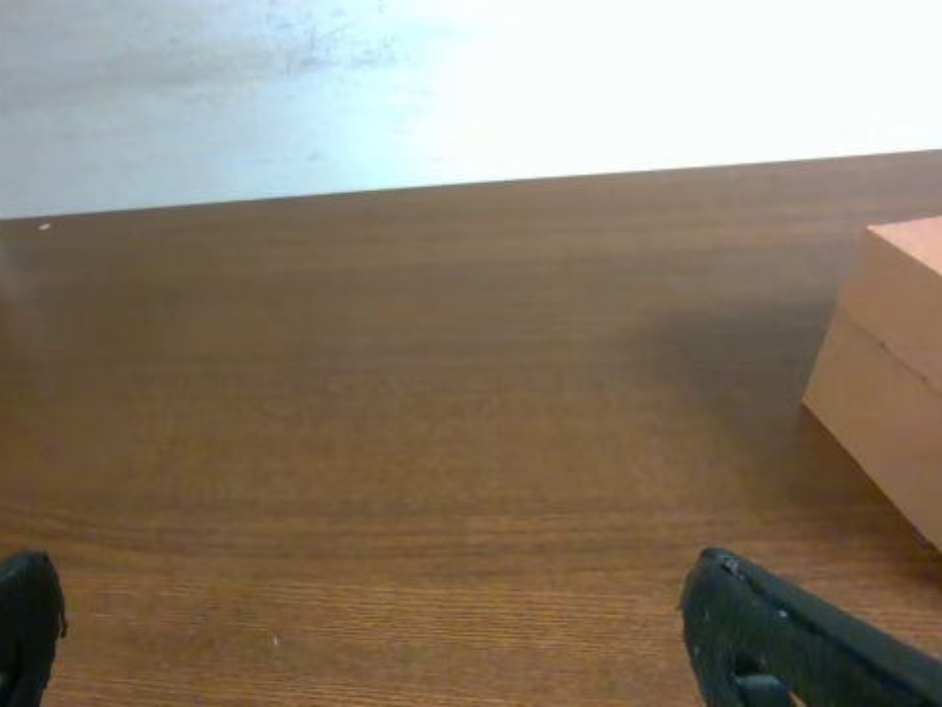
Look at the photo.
1. How far left or right of the fingertips is the box seen at [909, 380]?
Right by 21.0 centimeters
2. From the tips of the fingers, how far forward along the approach axis is the box seen at [909, 380]?
15.0 centimeters
